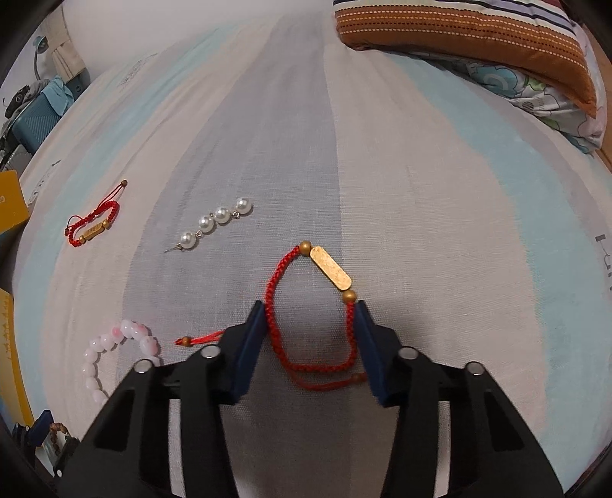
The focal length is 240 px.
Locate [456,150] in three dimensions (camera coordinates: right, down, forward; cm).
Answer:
(14.3, -9.9, 18.8)

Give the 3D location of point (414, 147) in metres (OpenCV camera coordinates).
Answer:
(0.093, -0.093, 0.187)

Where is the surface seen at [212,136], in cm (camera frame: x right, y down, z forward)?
(-10.3, -11.7, 20.7)

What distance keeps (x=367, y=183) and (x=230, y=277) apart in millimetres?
113

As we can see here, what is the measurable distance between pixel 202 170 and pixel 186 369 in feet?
0.540

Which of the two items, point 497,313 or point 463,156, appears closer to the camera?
point 497,313

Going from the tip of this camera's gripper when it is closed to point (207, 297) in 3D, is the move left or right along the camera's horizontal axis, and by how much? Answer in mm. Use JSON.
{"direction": "left", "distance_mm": 61}

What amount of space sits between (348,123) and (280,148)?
0.250 ft

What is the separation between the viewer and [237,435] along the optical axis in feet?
0.291

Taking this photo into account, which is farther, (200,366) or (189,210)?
(189,210)

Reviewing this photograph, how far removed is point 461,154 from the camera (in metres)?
0.185

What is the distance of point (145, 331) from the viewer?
11.0 centimetres

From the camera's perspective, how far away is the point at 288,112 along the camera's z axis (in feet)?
0.731

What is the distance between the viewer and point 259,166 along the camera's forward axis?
17.6cm

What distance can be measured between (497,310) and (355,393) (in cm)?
10.3

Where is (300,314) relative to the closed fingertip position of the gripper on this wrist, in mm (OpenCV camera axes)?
(-8, -3, -10)

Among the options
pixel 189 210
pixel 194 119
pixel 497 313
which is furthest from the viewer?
pixel 194 119

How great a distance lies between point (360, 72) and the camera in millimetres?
296

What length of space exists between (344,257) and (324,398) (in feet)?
0.257

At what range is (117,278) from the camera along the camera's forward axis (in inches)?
5.10

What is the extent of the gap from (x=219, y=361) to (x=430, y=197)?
6.53 inches

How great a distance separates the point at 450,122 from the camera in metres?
0.219

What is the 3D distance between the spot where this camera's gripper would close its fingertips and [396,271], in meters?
0.053

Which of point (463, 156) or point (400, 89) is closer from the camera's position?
point (463, 156)

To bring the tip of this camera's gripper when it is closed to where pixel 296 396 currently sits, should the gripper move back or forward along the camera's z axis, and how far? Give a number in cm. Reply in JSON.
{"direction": "back", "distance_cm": 3.0}

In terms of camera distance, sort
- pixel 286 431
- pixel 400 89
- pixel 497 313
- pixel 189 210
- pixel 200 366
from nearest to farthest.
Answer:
1. pixel 200 366
2. pixel 286 431
3. pixel 497 313
4. pixel 189 210
5. pixel 400 89

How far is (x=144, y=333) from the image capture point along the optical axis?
0.357 ft
